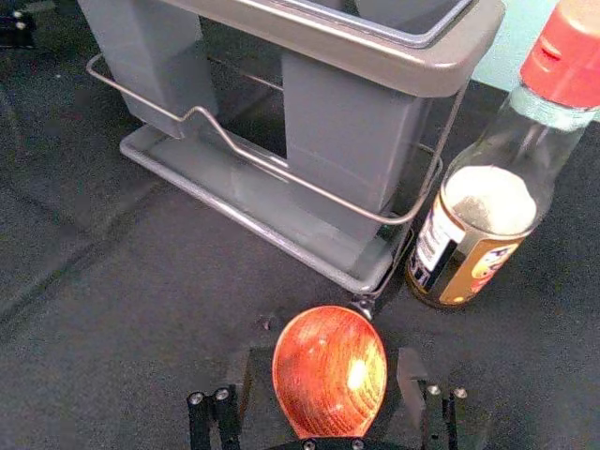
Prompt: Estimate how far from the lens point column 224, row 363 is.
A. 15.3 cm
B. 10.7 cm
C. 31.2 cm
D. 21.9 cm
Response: D. 21.9 cm

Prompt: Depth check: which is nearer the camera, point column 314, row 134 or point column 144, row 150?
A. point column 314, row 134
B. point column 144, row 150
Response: A. point column 314, row 134

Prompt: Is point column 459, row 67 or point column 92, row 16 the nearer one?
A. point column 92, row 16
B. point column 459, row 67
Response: B. point column 459, row 67

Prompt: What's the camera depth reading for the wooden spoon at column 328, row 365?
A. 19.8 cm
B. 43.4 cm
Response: A. 19.8 cm

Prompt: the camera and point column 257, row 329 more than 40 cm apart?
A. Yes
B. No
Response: B. No

